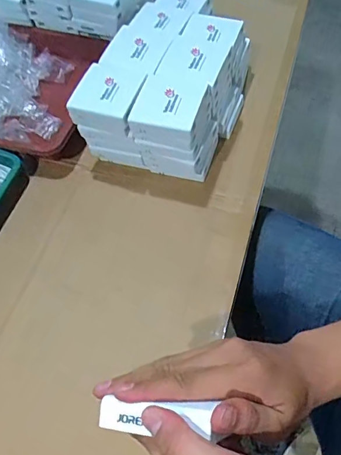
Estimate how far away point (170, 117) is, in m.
0.541
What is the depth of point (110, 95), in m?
0.562
